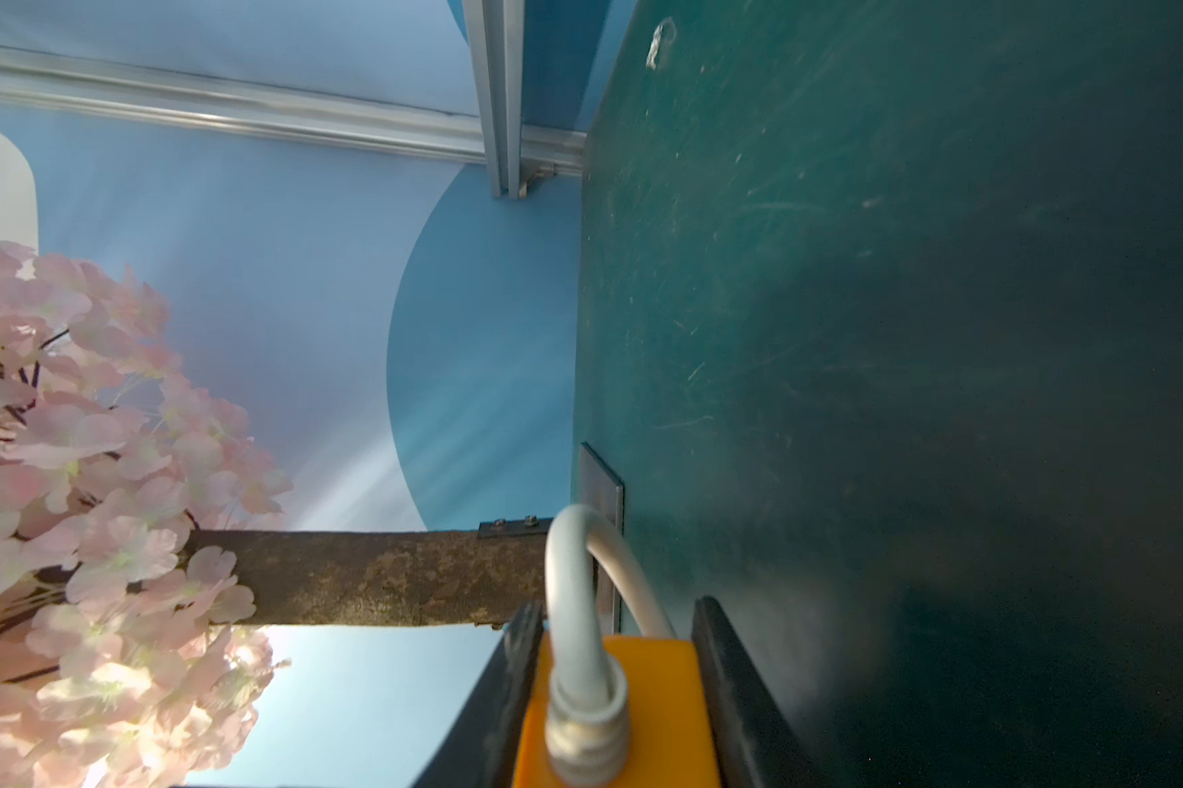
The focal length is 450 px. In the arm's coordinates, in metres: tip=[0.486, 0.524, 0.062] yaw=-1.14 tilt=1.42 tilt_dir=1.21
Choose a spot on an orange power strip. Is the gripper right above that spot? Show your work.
Orange power strip: pixel (667, 705)
Going straight down, the gripper lands at: (795, 631)
Offset right in the picture ≈ 0.023 m (as if seen from straight overhead; perspective puts the point's pixel left of the landing spot)
Offset up in the picture ≈ -0.005 m
Picture right, in the arm's axes = (cos(yaw), sin(yaw)) = (cos(-1.14), sin(-1.14)) = (0.418, -0.909)
Picture up, in the arm's axes = (-sin(yaw), cos(yaw)) = (0.909, 0.418)
Move = offset right × picture right + offset up × picture up = 0.023 × (0.418, -0.909) + (-0.005) × (0.909, 0.418) = (0.005, -0.023) m
Goal = tip + move = (0.486, 0.524) + (0.005, -0.023) = (0.491, 0.501) m
Distance to move = √(0.005² + (-0.023)²) = 0.024 m
Lined up (within 0.02 m)? 0.024 ≥ 0.02, so no
